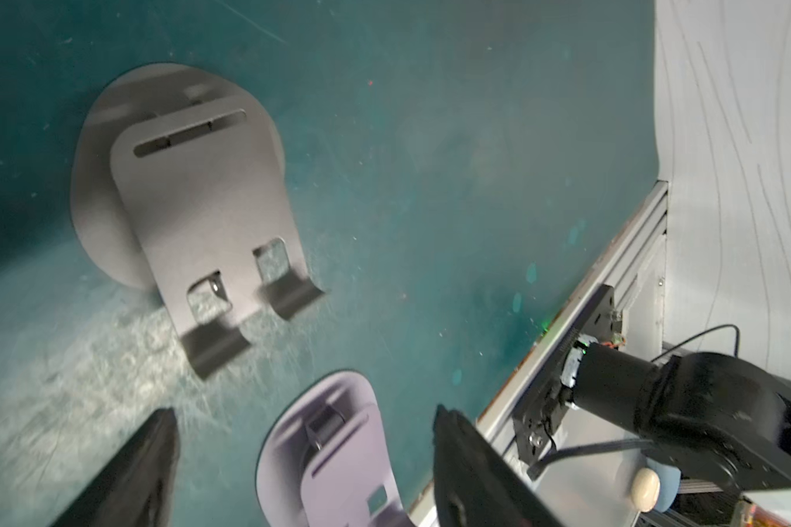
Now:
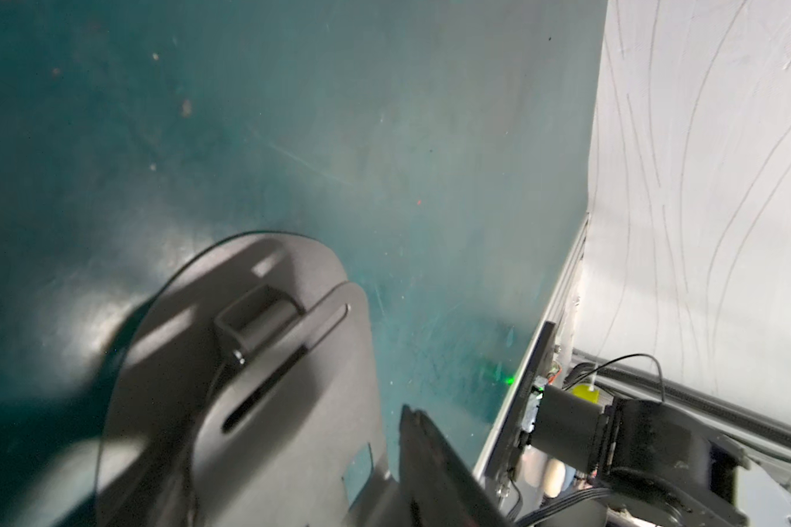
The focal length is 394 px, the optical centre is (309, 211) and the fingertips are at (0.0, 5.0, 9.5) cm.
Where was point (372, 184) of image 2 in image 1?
[312, 54]
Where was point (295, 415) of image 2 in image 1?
[206, 185]
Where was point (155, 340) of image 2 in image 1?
[107, 114]
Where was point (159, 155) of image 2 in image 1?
out of view
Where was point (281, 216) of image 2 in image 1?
[218, 56]
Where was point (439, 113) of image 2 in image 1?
[390, 12]
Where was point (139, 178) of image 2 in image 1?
out of view
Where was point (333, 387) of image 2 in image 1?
[245, 185]
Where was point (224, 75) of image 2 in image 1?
out of view
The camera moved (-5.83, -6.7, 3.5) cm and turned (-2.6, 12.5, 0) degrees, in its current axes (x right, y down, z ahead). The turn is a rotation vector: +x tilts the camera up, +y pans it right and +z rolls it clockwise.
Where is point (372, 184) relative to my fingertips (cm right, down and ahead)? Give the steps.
In image 1: (312, 54)
Lens distortion: small
Without the rotation = (312, 54) rotated by (2.6, -12.5, 0) degrees = (224, 29)
Shift in y = 29 - 184 = -155 px
Pixels from centre = 29 - 211 = -182 px
Depth = (focal length * move down - pixels from centre * move ahead) / shift = (394 * (-6.7) - (-182) * 3.5) / (-155) = (-2639.8 - (-637)) / (-155) = -2002.8 / (-155) = 12.9 cm
Right of the camera = (x - centre x) * depth / focal length = (372 - 309) * 12.9 / 394 = 2.1 cm
Down from the camera = (y - centre y) * depth / focal length = (184 - 211) * 12.9 / 394 = -0.9 cm
From the fingertips = (right, down, depth) - fingertips = (2.1, -0.9, 12.9) - (0.0, 5.0, 9.5) = (2.1, -5.9, 3.4) cm
Is that point where the fingertips would close? no
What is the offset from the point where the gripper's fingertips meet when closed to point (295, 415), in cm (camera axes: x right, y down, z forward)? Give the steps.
In image 1: (206, 185)
Lens distortion: small
Without the rotation = (206, 185) rotated by (2.6, -12.5, 0) degrees = (106, 164)
Shift in y = 164 - 415 = -251 px
Pixels from centre = 164 - 211 = -47 px
Depth = (focal length * move down - pixels from centre * move ahead) / shift = (394 * (-6.7) - (-47) * 3.5) / (-251) = (-2639.8 - (-164.5)) / (-251) = -2475.3 / (-251) = 9.9 cm
Right of the camera: about -0.3 cm
Down from the camera: about 4.8 cm
From the fingertips = (right, down, depth) - fingertips = (-0.3, 4.8, 9.9) - (0.0, 5.0, 9.5) = (-0.3, -0.2, 0.4) cm
Is that point where the fingertips would close? yes
